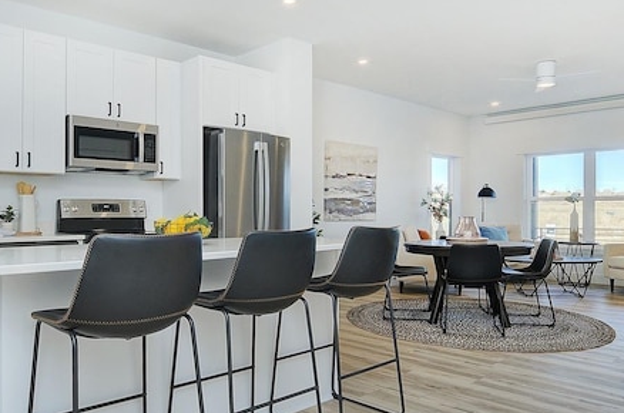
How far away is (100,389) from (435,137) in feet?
24.2

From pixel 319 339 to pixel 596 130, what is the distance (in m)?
6.72

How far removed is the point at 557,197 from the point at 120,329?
322 inches

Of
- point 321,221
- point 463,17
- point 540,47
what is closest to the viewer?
point 463,17

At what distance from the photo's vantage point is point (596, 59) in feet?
19.4

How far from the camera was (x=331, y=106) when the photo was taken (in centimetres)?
690

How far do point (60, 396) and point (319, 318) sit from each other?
142cm

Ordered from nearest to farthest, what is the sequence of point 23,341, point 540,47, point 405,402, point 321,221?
point 23,341
point 405,402
point 540,47
point 321,221

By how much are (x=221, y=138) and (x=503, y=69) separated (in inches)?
140

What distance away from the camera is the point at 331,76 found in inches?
260

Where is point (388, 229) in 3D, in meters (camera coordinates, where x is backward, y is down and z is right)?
(-2.64, 0.11, 0.37)

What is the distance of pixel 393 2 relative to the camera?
426 centimetres

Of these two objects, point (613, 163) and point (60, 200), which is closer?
point (60, 200)

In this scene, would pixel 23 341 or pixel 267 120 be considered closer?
pixel 23 341

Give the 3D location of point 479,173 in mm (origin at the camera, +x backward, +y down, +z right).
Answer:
(-9284, -557, 2799)

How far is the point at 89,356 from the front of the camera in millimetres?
2018

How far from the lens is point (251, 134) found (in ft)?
15.6

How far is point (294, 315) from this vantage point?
282 cm

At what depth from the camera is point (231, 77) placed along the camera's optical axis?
4.82 metres

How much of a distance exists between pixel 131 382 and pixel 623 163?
25.7 ft

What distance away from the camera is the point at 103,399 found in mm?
2049

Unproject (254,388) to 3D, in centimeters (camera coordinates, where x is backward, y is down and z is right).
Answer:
(-258, 88, -28)

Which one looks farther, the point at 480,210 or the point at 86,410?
the point at 480,210
